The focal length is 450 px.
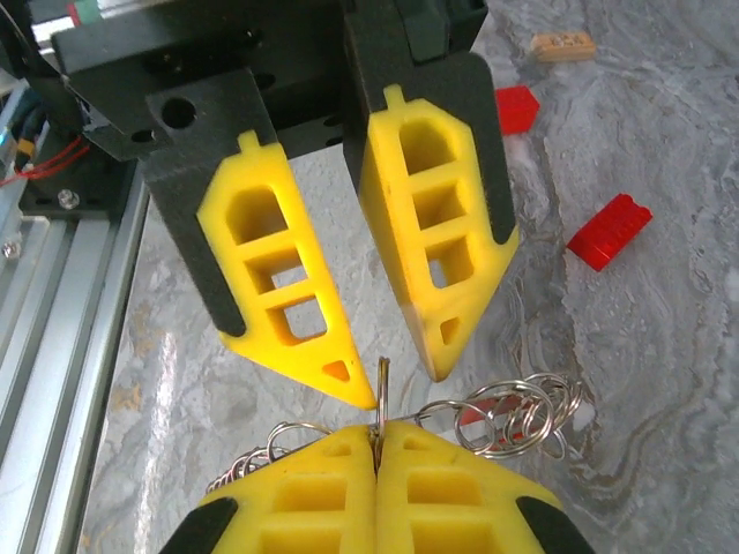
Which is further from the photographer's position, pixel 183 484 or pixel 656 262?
pixel 656 262

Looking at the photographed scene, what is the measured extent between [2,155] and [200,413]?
0.253 metres

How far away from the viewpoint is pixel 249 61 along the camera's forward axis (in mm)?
91

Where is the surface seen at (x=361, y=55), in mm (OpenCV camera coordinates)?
(-2, -42, 86)

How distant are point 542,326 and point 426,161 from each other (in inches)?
9.77

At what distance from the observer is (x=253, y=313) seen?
9.1 cm

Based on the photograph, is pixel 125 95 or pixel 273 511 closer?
pixel 273 511

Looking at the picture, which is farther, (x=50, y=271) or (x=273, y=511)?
(x=50, y=271)

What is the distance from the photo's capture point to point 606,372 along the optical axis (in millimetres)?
302

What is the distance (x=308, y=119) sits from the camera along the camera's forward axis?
123 millimetres

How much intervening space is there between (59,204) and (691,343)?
46.4cm

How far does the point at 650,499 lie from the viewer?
0.866 feet

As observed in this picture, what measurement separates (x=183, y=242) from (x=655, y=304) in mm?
350

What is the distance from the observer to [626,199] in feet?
1.157

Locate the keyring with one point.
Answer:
(508, 417)

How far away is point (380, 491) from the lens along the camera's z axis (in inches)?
2.58

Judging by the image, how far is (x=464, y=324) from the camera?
10.1cm

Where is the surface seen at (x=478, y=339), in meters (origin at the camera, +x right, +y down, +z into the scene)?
(0.073, 0.042, 0.306)
